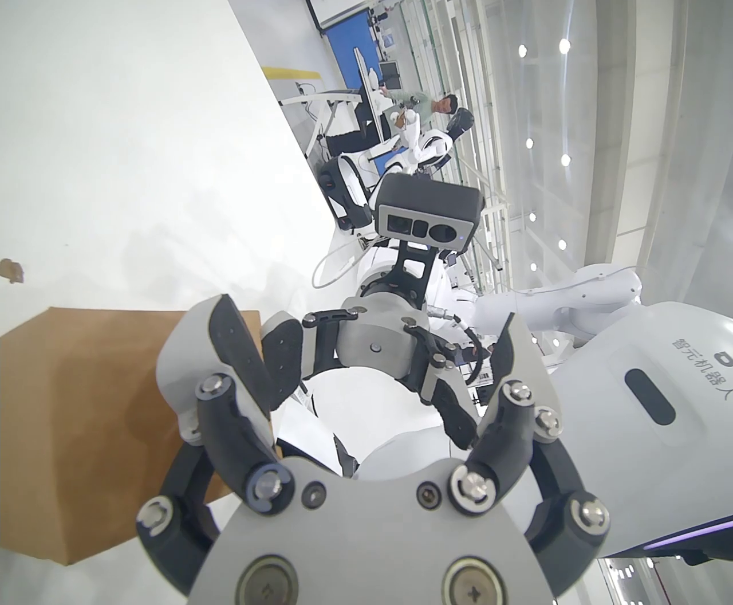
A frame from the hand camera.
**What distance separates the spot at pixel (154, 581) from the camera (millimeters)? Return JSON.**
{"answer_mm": 142}

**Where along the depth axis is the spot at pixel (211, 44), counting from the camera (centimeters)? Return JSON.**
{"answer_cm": 35.7}

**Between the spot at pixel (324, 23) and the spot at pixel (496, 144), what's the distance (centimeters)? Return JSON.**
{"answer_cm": 380.7}

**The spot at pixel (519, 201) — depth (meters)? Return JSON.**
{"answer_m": 5.989}

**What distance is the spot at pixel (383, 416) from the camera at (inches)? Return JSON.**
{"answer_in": 104.6}

